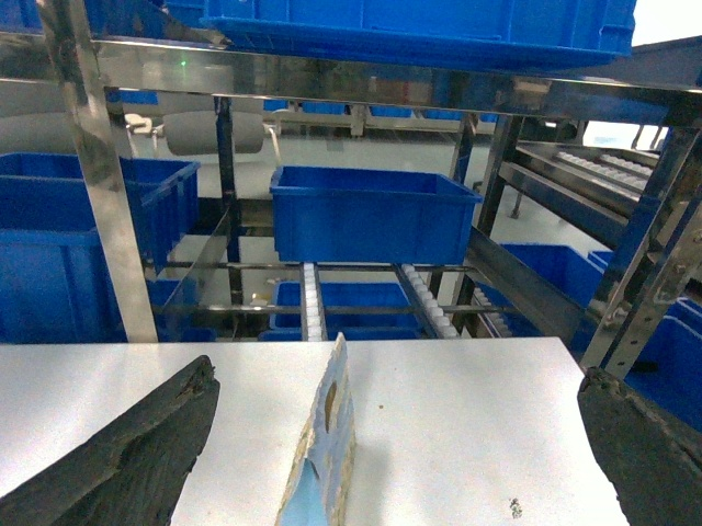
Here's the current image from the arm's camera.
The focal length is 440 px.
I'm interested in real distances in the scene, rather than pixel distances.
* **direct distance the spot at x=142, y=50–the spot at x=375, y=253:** 0.70m.
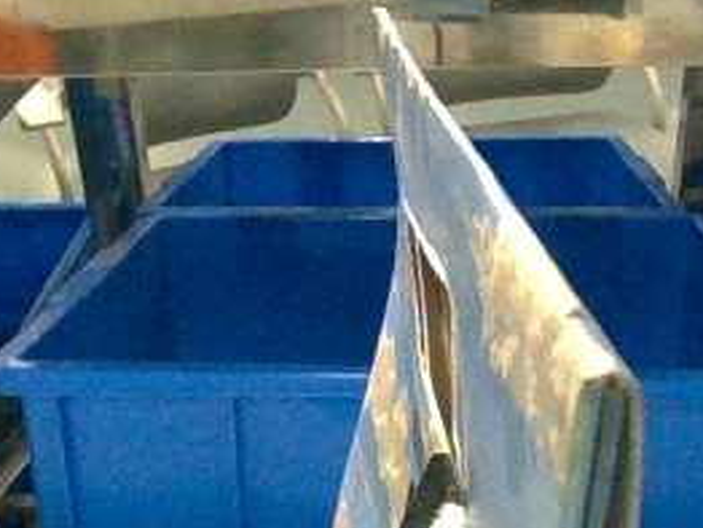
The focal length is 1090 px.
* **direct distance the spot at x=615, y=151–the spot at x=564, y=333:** 1.11m.
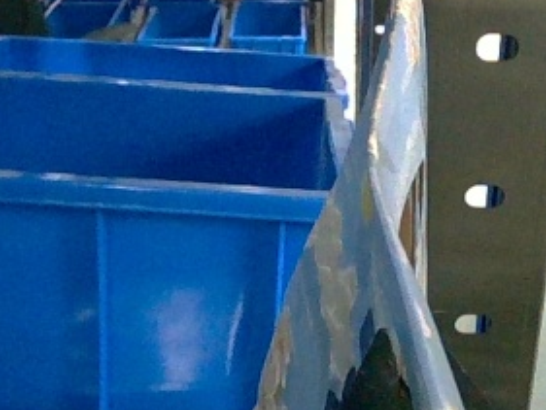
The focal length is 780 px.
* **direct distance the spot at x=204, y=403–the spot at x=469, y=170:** 0.28m.
